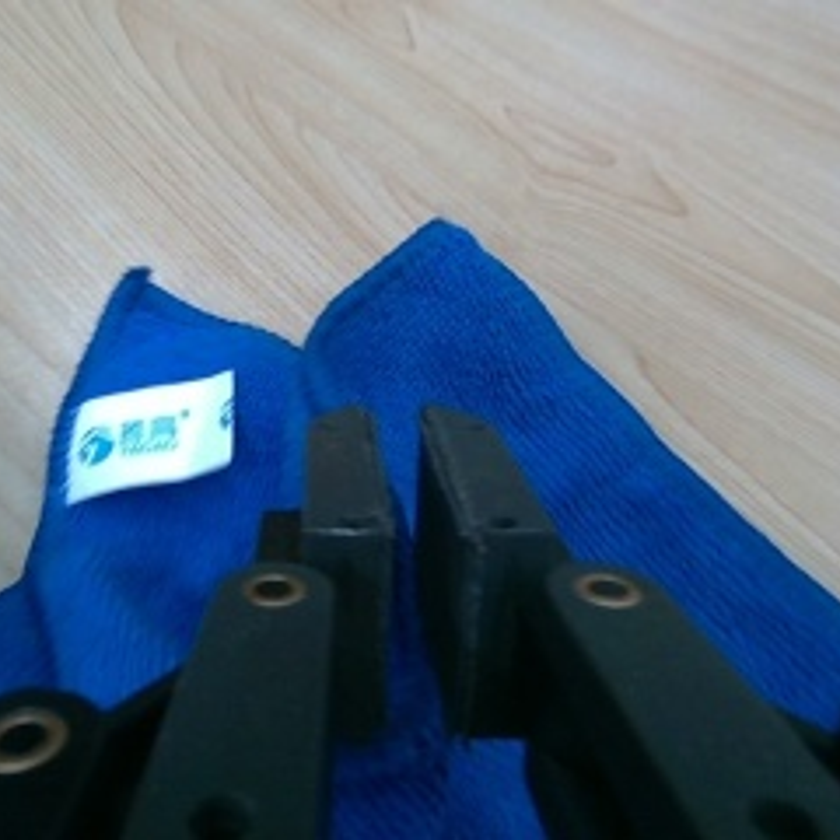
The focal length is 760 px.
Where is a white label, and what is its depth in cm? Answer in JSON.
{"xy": [152, 432], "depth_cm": 14.1}
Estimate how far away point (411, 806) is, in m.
0.100
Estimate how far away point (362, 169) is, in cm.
21.6
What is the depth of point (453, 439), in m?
0.096
